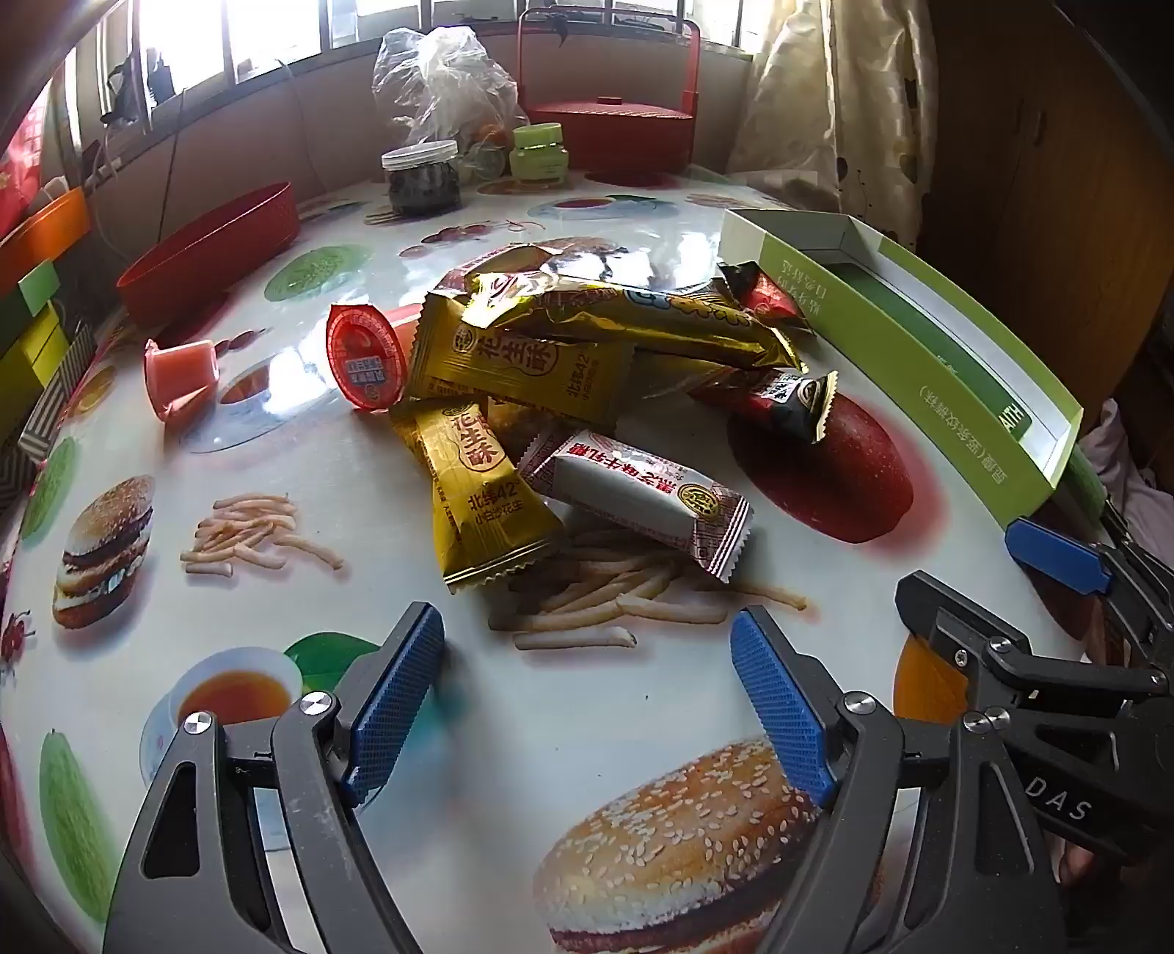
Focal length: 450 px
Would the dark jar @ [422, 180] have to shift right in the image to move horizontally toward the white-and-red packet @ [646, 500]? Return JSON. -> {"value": "yes"}
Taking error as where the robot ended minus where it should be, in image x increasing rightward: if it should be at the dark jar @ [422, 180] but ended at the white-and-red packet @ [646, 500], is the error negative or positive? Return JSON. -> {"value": "positive"}
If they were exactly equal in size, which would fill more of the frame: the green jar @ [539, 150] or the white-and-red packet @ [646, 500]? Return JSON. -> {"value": "the white-and-red packet"}
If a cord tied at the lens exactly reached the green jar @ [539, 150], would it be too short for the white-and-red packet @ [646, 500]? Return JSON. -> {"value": "no"}
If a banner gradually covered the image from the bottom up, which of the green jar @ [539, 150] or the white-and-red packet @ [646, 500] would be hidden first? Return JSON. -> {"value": "the white-and-red packet"}
